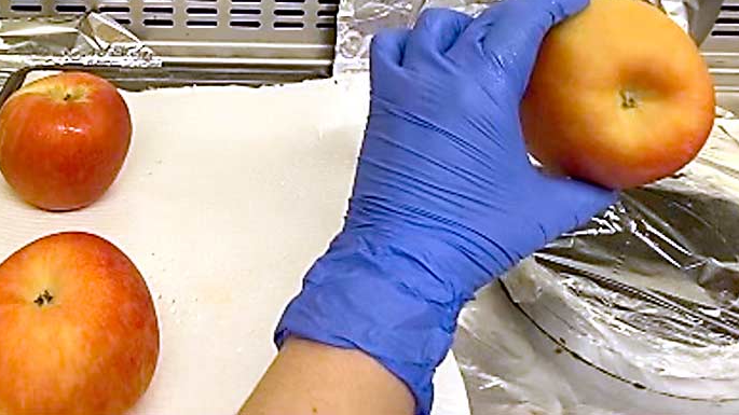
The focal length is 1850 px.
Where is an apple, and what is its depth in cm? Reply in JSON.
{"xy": [618, 96], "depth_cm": 74.2}
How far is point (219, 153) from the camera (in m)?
0.87
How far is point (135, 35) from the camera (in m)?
0.97
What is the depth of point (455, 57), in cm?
73.2
